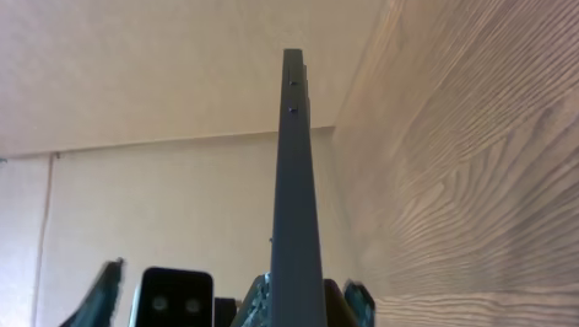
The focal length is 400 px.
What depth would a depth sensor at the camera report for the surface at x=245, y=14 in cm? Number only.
52.5
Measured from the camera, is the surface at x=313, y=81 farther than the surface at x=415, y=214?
Yes.
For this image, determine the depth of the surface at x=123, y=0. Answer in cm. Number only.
47.8
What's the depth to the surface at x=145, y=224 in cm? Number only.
90.9
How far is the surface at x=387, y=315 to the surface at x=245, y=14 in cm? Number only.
56.8
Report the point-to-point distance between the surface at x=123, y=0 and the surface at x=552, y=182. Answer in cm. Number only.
48.5
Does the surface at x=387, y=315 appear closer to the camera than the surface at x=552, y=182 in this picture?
No.
